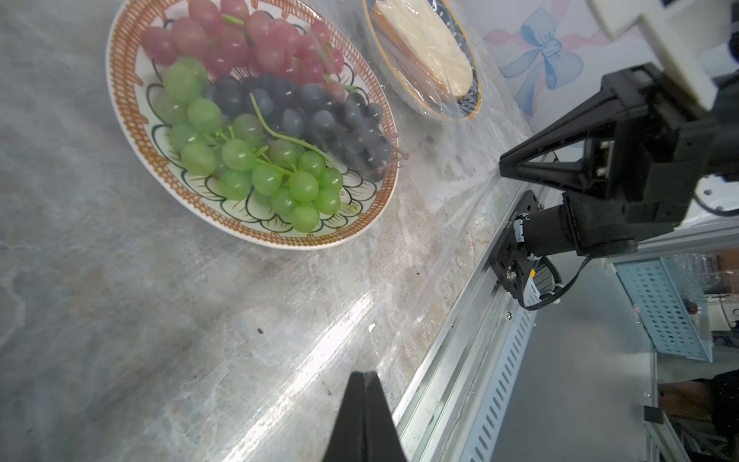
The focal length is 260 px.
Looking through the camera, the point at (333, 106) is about 195 mm away.
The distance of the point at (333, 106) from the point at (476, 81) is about 270 mm.
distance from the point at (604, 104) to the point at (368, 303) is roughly 226 mm
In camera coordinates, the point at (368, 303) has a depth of 229 mm.
